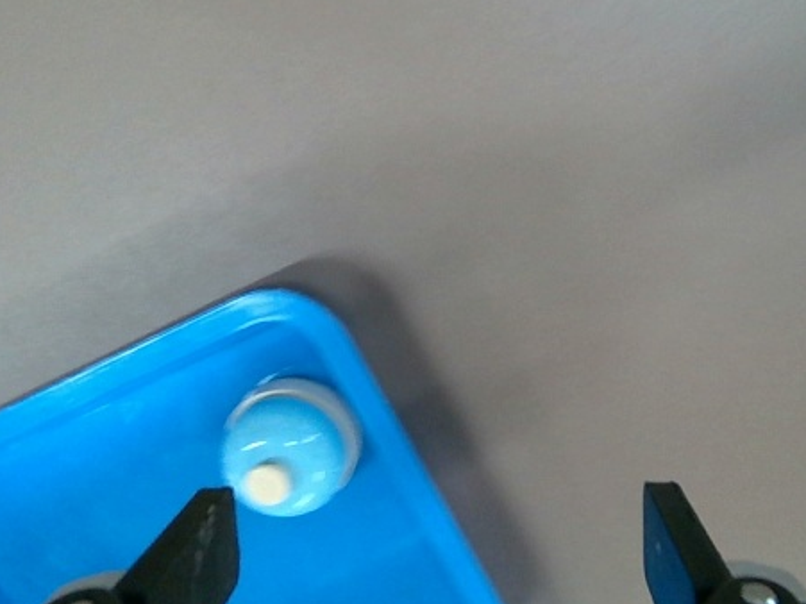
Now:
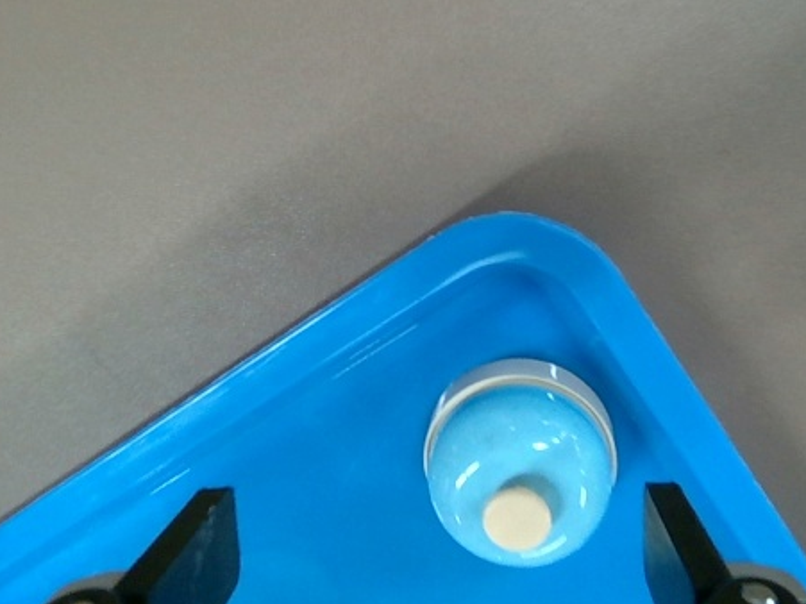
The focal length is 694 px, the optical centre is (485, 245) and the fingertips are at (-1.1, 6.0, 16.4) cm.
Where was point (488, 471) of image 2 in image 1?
[254, 452]
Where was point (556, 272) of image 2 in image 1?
[310, 330]
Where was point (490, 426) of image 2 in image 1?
[263, 423]
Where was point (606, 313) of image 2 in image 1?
[341, 361]
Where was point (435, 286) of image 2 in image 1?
[231, 330]
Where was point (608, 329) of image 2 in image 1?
[342, 371]
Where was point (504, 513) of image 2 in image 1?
[258, 480]
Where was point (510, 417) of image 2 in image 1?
[276, 419]
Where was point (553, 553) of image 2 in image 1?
[299, 508]
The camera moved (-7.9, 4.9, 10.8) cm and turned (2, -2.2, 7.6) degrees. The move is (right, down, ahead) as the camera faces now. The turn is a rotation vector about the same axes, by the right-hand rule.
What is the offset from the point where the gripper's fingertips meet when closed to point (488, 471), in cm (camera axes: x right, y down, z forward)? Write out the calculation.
Same point in image 1: (254, 452)
Lens distortion: small
With the camera's turn undone = (254, 452) rotated by (-2, 2.2, -7.6) degrees = (311, 503)
Disparity in x = 311 − 488 = -177 px
Pixels from centre = 311 − 485 = -174 px
Depth = (focal length × move right − pixels from centre × move ahead) / disparity = (694 × (-7.9) − (-174) × 10.8) / (-177) = (-5482.6 − (-1879.2)) / (-177) = -3603.4 / (-177) = 20.4 cm
Right of the camera = (x − centre x) × depth / focal length = (488 − 485) × 20.4 / 694 = 0.1 cm
Down from the camera = (y − centre y) × depth / focal length = (471 − 245) × 20.4 / 694 = 6.6 cm
From the fingertips = (right, down, depth) − fingertips = (0.1, 6.6, 20.4) − (-1.1, 6.0, 16.4) = (1.2, 0.6, 4.0) cm
Would the fingertips close on that exact spot? no
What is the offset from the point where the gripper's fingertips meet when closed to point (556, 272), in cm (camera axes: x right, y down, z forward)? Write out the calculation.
Same point in image 1: (310, 330)
Lens distortion: small
With the camera's turn undone = (310, 330) rotated by (-2, 2.2, -7.6) degrees = (351, 374)
Disparity in x = 351 − 556 = -205 px
Pixels from centre = 351 − 485 = -134 px
Depth = (focal length × move right − pixels from centre × move ahead) / disparity = (694 × (-7.9) − (-134) × 10.8) / (-205) = (-5482.6 − (-1447.2)) / (-205) = -4035.4 / (-205) = 19.7 cm
Right of the camera = (x − centre x) × depth / focal length = (556 − 485) × 19.7 / 694 = 2.0 cm
Down from the camera = (y − centre y) × depth / focal length = (272 − 245) × 19.7 / 694 = 0.8 cm
From the fingertips = (right, down, depth) − fingertips = (2.0, 0.8, 19.7) − (-1.1, 6.0, 16.4) = (3.1, -5.2, 3.3) cm
Would the fingertips close on that exact spot? no
